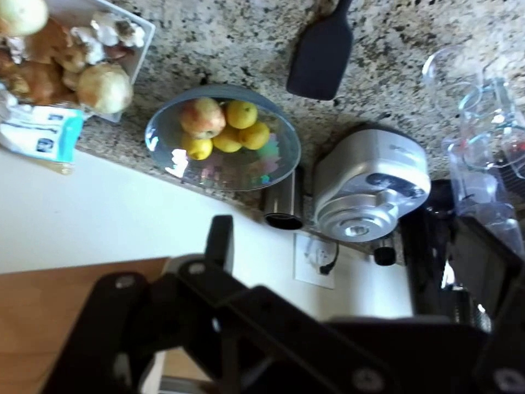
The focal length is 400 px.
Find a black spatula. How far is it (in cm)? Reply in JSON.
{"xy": [321, 56], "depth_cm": 68.2}
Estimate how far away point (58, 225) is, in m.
0.721
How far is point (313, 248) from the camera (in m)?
1.056
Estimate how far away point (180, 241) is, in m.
0.845
